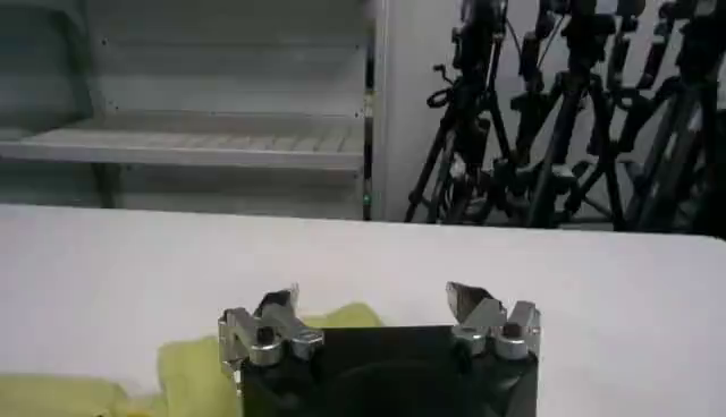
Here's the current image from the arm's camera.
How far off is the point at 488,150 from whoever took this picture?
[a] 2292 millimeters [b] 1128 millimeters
b
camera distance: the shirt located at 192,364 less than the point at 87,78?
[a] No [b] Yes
b
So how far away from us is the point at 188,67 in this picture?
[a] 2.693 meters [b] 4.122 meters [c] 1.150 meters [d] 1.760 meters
c
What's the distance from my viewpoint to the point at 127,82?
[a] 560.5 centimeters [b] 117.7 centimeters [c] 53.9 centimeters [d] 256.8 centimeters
b
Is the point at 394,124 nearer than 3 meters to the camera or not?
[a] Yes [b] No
a
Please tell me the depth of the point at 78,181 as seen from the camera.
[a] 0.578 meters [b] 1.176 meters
b
